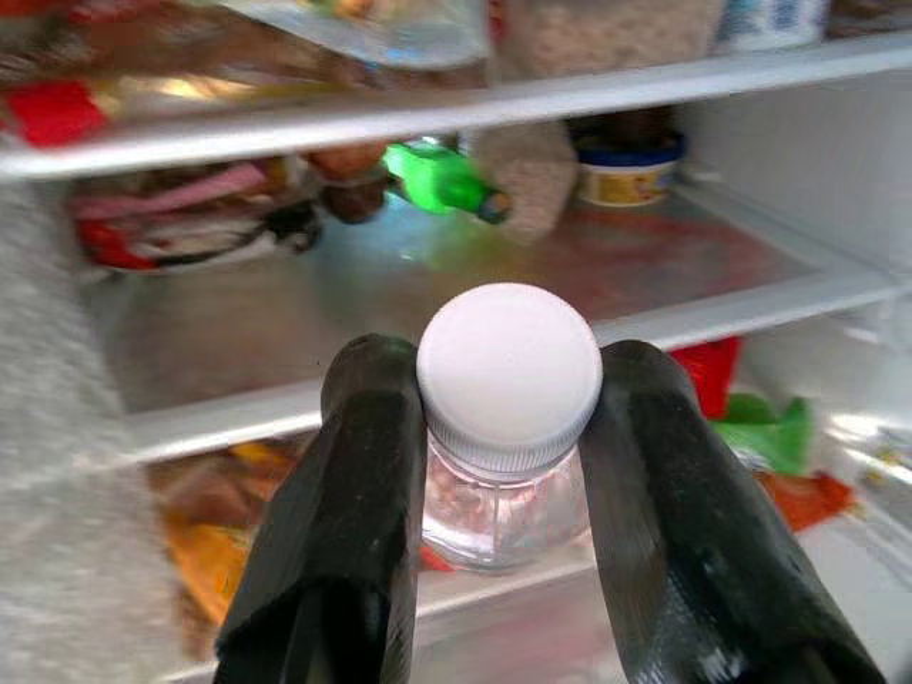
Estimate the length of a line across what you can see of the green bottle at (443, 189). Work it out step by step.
Actual size ≈ 6.2 cm
Endpoints: (431, 213), (461, 154)
Size in pixels = √((461 - 431)² + (213 - 154)²) = 66 px
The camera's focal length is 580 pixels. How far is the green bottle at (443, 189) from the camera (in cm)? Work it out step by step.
Depth = focal length × actual size / size in pixels = 580 × 6.2 / 66 = 54.5 cm
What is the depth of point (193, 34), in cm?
19.5
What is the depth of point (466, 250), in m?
0.502
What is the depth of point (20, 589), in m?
0.223
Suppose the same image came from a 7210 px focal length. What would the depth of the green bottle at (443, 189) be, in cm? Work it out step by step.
Depth = focal length × actual size / size in pixels = 7210 × 6.2 / 66 = 677.3 cm
